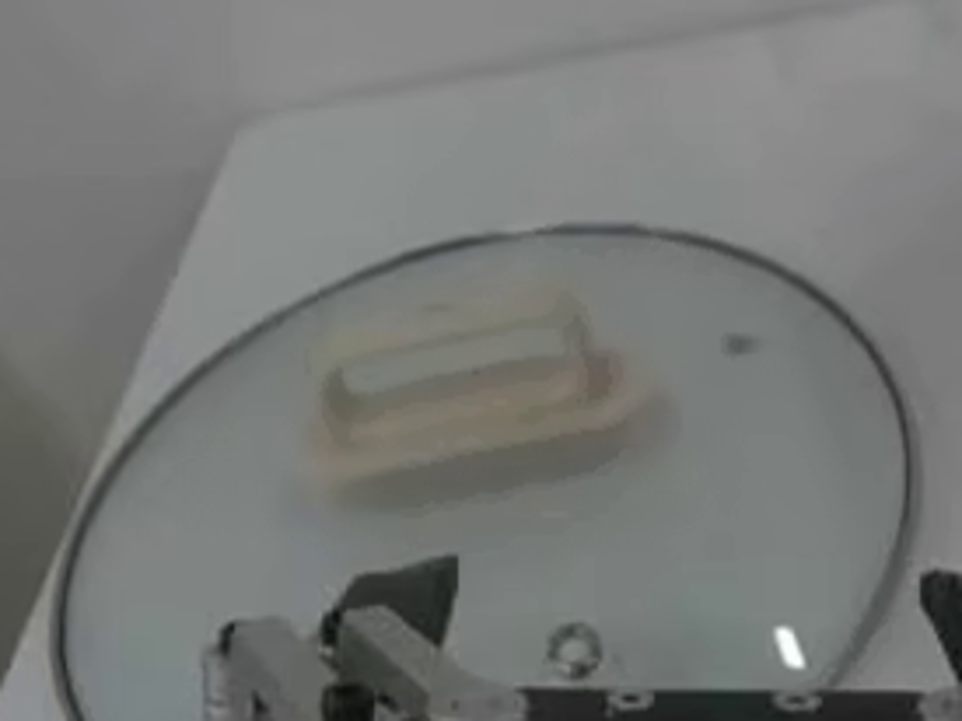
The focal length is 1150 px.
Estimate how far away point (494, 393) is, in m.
0.364
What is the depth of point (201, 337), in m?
0.477
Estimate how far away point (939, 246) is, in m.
0.459
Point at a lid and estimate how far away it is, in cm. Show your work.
Position in the image: (592, 411)
Edges: (58, 614), (897, 394)
Size in pixels = √((897 - 58)² + (614 - 394)²) = 867 px
True size ≈ 28.1 cm
Depth = focal length · true size / size in pixels = 1150 · 28.1 / 867 = 37.3 cm
